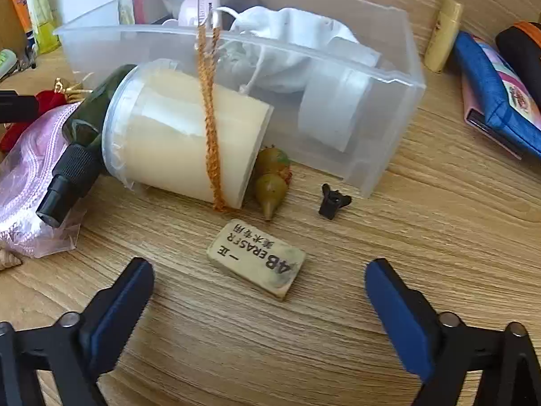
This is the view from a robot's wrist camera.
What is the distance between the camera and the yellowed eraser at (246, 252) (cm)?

11.8 centimeters

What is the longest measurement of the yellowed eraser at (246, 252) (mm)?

39 millimeters

